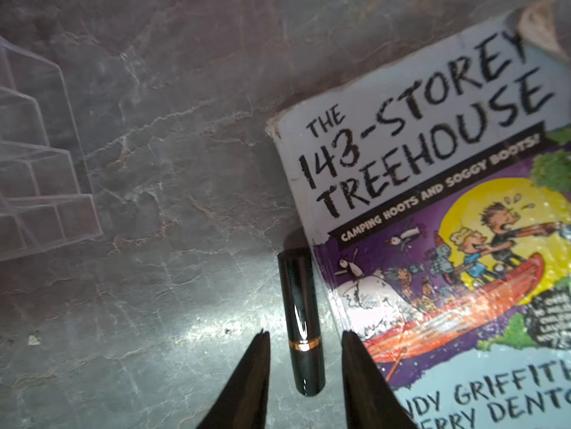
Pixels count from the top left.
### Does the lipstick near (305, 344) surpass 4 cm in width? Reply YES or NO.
NO

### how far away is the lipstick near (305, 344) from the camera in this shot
About 5.4 in

